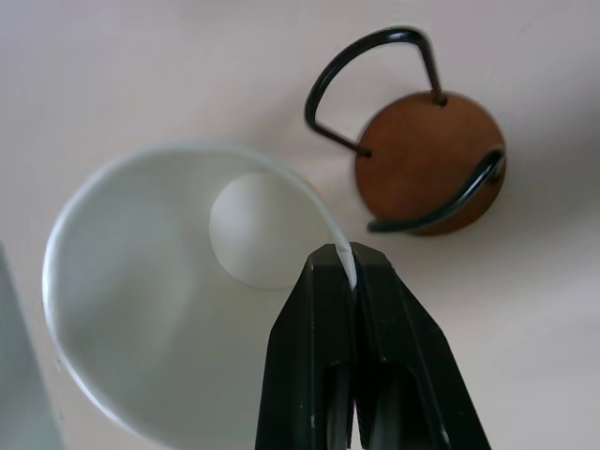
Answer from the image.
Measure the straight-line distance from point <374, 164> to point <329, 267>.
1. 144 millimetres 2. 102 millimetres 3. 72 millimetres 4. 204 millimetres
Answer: 4.
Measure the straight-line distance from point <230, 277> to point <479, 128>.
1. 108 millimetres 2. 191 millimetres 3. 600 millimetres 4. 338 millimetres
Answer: 2.
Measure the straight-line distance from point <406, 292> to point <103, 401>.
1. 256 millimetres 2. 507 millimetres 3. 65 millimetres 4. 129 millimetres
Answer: 3.
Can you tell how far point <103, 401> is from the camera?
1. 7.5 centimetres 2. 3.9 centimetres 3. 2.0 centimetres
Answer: 1.
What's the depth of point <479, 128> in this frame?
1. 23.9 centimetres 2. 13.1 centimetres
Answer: 1.
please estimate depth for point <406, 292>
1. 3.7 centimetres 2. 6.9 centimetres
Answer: 2.
